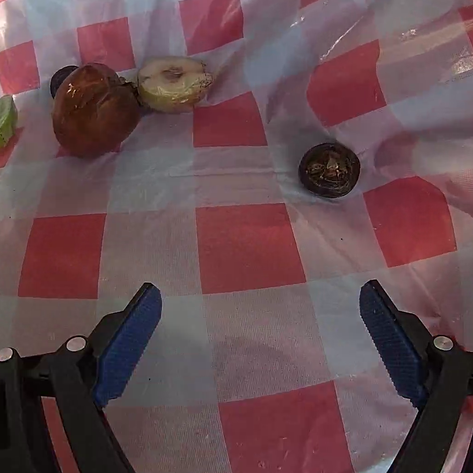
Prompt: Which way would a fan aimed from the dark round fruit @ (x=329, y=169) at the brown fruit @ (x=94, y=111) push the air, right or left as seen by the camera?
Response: left

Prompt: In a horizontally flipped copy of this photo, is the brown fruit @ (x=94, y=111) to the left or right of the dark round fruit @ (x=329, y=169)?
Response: right

